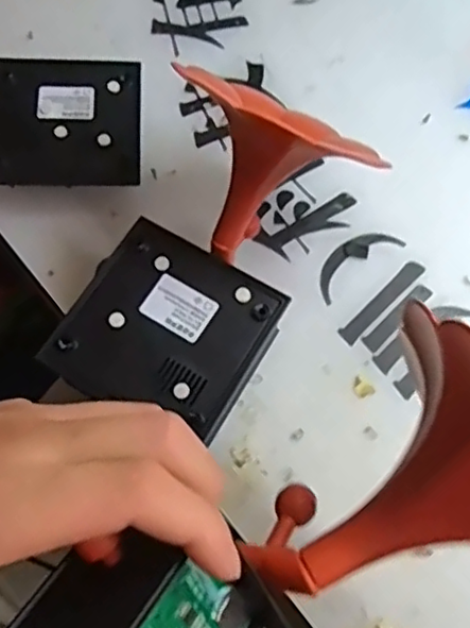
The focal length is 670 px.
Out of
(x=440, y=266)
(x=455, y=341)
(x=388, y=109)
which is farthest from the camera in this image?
(x=388, y=109)

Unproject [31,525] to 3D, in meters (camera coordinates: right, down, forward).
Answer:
(-0.059, 0.060, 0.197)

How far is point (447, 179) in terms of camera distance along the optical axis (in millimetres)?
488

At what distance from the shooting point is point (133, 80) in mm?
492

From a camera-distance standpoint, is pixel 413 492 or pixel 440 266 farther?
pixel 440 266

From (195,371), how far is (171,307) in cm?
4.1

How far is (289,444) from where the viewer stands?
42.2 cm

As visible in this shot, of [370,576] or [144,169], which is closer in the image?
[370,576]

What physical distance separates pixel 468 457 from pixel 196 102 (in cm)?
36.8

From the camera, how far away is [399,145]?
0.501 meters

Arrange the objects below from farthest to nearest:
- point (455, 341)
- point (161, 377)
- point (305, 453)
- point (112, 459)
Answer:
point (305, 453) → point (161, 377) → point (455, 341) → point (112, 459)

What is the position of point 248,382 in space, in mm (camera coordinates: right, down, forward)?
(9, 43, 435)

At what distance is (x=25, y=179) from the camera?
1.517ft

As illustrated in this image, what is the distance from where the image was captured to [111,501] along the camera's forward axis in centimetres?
20.2

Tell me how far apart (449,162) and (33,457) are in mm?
394

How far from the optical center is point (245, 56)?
53.6 centimetres

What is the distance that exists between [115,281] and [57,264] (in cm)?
8.8

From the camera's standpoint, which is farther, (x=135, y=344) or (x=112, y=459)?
(x=135, y=344)

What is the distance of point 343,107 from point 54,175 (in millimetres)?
227

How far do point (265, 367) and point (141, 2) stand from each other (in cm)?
33.3

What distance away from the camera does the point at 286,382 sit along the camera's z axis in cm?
43.6

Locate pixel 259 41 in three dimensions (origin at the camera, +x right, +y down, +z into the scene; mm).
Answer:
(20, -224, 540)

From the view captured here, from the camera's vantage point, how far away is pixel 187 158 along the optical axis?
49.8 centimetres
